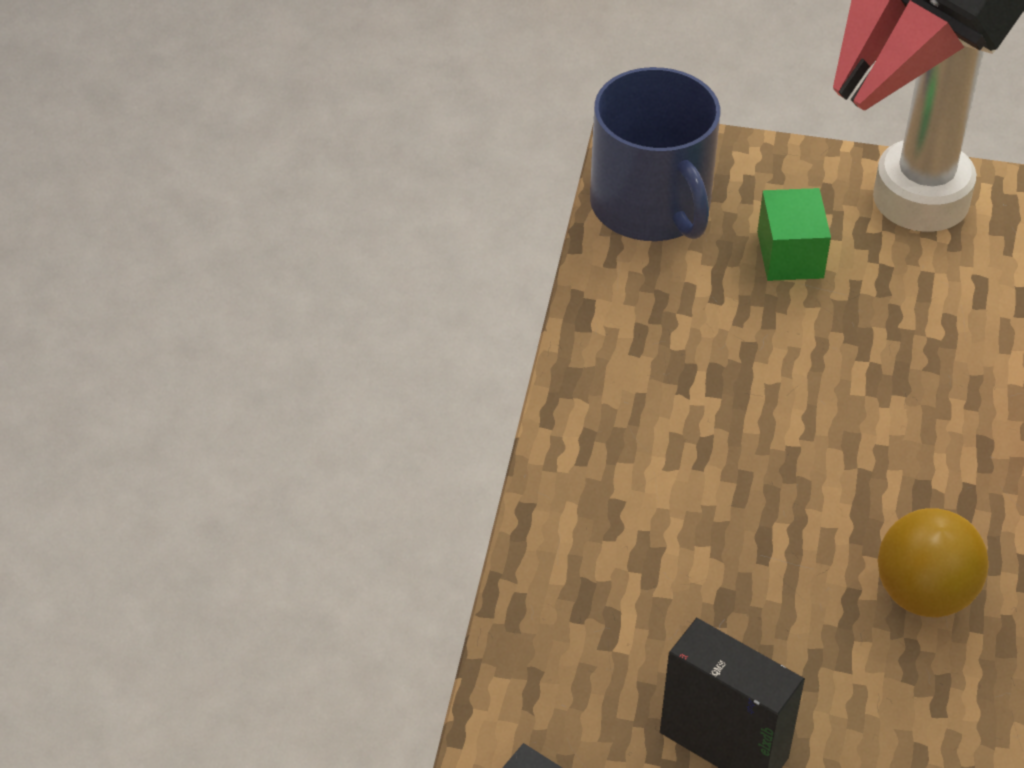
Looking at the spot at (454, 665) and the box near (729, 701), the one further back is the spot at (454, 665).
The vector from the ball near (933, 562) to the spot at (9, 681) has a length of 1.19 m.
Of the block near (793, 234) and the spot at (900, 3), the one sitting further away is the block near (793, 234).
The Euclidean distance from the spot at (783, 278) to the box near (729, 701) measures 0.41 m.
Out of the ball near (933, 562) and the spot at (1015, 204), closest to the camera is the ball near (933, 562).
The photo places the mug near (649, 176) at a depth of 1.47 m.
